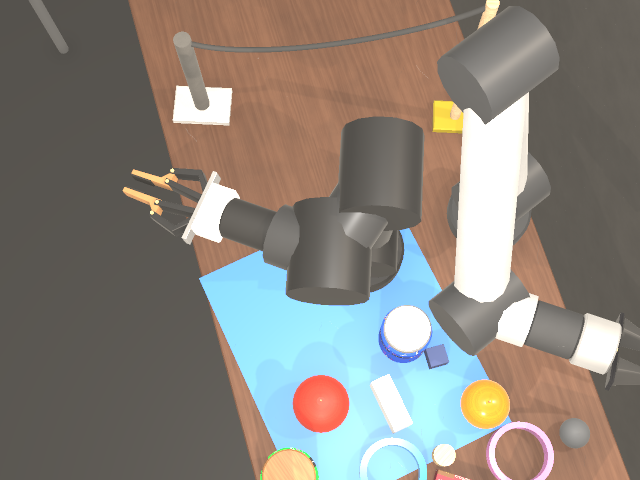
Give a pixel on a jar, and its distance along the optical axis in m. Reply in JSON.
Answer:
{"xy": [405, 333], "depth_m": 1.262}

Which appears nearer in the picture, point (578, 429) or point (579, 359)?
point (579, 359)

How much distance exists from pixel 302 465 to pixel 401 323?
0.241m

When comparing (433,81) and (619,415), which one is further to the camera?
(619,415)

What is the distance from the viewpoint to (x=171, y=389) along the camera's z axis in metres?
2.275

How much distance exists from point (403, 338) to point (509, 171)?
0.299 metres

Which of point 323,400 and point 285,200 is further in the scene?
point 285,200

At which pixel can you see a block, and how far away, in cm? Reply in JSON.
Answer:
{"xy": [391, 403], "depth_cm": 128.5}

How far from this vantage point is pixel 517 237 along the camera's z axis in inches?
53.70

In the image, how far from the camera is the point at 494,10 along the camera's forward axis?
111.4 centimetres

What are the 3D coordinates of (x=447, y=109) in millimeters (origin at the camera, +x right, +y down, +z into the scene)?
(204, -209, 1442)

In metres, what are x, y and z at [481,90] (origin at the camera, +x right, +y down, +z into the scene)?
(0.181, -0.167, 1.008)

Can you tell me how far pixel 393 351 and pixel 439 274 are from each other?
0.561ft

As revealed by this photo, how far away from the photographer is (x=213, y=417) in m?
2.256

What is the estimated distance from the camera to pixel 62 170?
243.8 cm

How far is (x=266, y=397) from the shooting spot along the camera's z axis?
4.373 ft

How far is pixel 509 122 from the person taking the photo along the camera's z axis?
1057 millimetres

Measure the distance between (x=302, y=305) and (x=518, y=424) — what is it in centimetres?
36.1

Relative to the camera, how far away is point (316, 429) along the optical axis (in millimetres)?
1268
